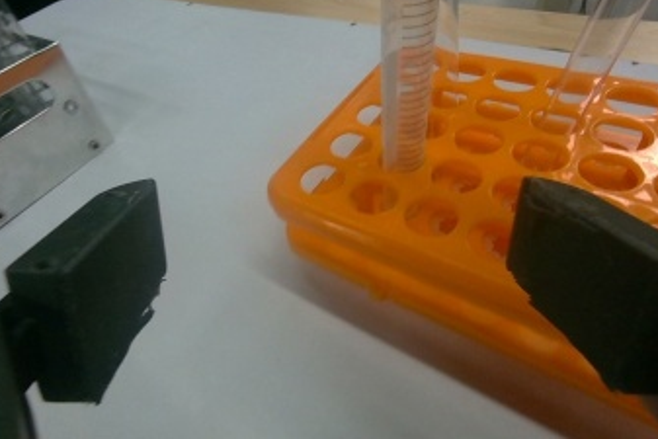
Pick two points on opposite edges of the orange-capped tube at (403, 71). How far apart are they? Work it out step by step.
Physical size ~ 1.6 cm
Endpoints: (381, 71), (432, 71)
Size in pixels = 432 - 381 = 51 px
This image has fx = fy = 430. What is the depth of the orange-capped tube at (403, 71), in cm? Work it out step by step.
Distance = focal length * physical size / size in pixels = 430 * 1.6 / 51 = 13.5 cm
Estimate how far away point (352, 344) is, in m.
0.170
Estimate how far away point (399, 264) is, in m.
0.146
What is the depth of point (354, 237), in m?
0.151
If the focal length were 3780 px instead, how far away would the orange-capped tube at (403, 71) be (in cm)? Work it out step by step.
Distance = focal length * physical size / size in pixels = 3780 * 1.6 / 51 = 118.6 cm
